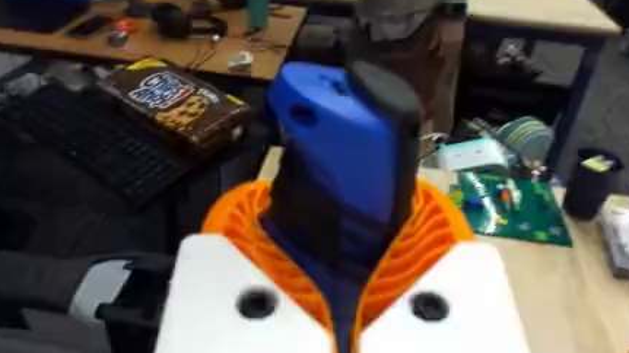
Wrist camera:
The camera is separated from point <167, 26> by 1.57m.
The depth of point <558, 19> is 2.06m.
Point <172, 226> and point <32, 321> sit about 0.71m from each other.
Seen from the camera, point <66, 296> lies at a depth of 0.40m.
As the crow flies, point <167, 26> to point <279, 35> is 0.34m.
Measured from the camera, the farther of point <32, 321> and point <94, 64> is point <94, 64>.
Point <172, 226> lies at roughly 1.12m from the camera.
